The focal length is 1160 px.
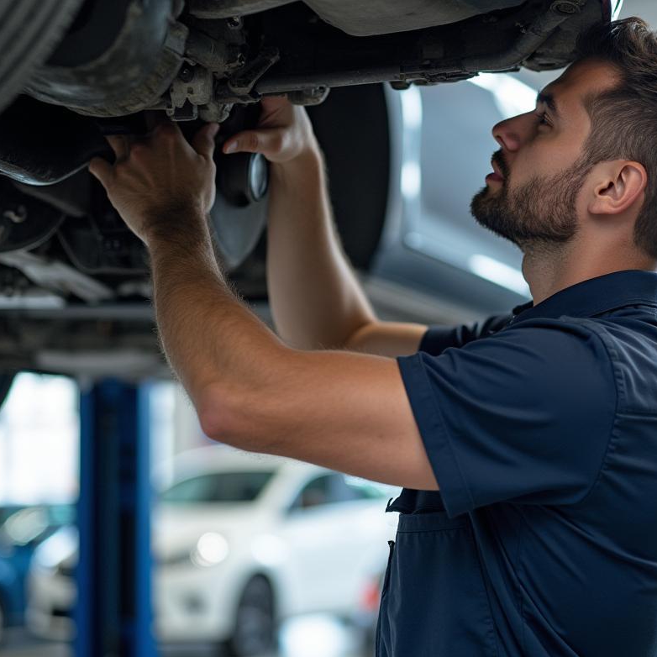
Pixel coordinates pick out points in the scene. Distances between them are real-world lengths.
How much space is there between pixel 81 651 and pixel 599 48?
299 centimetres

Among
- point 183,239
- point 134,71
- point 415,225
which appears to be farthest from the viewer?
point 415,225

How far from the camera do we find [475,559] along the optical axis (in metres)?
1.30

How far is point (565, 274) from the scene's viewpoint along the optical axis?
4.70ft

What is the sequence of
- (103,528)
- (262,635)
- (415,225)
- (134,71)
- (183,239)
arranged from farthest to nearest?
1. (262,635)
2. (103,528)
3. (415,225)
4. (183,239)
5. (134,71)

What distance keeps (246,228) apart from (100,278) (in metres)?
0.38

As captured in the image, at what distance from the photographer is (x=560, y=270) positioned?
1.44 metres

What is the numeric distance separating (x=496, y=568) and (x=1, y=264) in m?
1.12

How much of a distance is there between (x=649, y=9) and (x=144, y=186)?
1126 cm

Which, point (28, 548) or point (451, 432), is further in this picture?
point (28, 548)

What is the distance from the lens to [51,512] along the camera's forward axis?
788 centimetres

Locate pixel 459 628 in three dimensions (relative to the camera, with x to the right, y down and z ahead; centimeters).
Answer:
(14, 33, 128)

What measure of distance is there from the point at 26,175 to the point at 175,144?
0.18 metres

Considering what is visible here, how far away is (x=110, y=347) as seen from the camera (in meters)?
2.87

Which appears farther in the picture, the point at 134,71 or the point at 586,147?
the point at 586,147

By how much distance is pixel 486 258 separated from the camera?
8.64ft

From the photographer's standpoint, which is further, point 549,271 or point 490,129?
point 490,129

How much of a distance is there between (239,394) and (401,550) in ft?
1.11

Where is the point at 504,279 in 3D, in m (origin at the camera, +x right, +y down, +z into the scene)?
(0.42, -0.12, 2.74)

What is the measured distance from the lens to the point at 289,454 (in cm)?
121

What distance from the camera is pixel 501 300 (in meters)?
2.80

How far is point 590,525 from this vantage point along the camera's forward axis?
124 centimetres

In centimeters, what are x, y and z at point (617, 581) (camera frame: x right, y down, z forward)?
(31, 27, 125)
